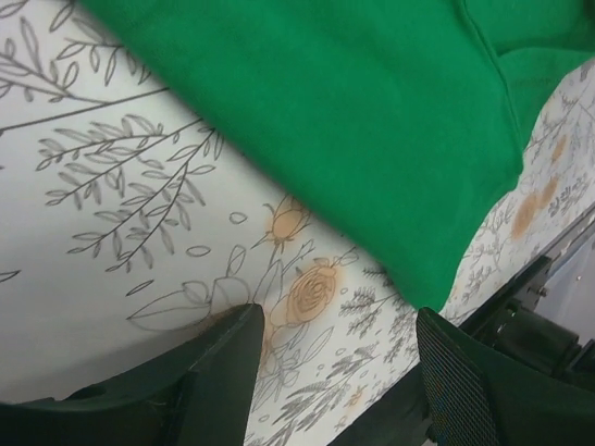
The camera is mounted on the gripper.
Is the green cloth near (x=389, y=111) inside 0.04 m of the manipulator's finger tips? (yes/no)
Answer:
no
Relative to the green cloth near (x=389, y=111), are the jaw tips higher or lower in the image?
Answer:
lower
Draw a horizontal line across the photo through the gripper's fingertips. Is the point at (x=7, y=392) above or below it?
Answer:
below
